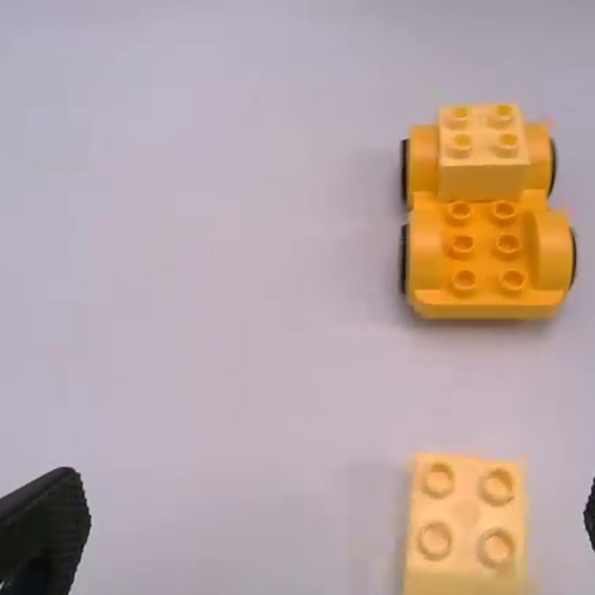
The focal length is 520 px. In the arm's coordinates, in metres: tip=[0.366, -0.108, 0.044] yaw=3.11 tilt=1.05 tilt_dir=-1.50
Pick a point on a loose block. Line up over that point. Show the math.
Loose block: at (465, 534)
Spot straight below the gripper: (382, 558)
Gap right in the picture ≈ 0.025 m
Gap up in the picture ≈ 0.003 m
Picture right, in the arm's axes = (cos(yaw), sin(yaw)) = (cos(3.11), sin(3.11)) = (-1.000, 0.032)
Picture up, in the arm's axes = (-sin(yaw), cos(yaw)) = (-0.032, -1.000)
Move = gap right · picture right + gap up · picture up = 0.025 · (-1.000, 0.032) + 0.003 · (-0.032, -1.000) = (-0.025, -0.002) m
Goal = tip + move = (0.366, -0.108) + (-0.025, -0.002) = (0.341, -0.110) m
Length of the move = √((-0.025)² + (-0.002)²) = 0.025 m
Lined up already (within 0.02 m)? 0.025 ≥ 0.02, so no
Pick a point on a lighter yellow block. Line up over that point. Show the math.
Lighter yellow block: at (482, 155)
Spot straight below the gripper: (382, 558)
Gap right in the picture ≈ 0.047 m
Gap up in the picture ≈ 0.128 m
Picture right, in the arm's axes = (cos(yaw), sin(yaw)) = (cos(3.11), sin(3.11)) = (-1.000, 0.032)
Picture up, in the arm's axes = (-sin(yaw), cos(yaw)) = (-0.032, -1.000)
Move = gap right · picture right + gap up · picture up = 0.047 · (-1.000, 0.032) + 0.128 · (-0.032, -1.000) = (-0.051, -0.126) m
Goal = tip + move = (0.366, -0.108) + (-0.051, -0.126) = (0.315, -0.234) m
Length of the move = √((-0.051)² + (-0.126)²) = 0.136 m
Lined up already (within 0.02 m)? 0.136 ≥ 0.02, so no
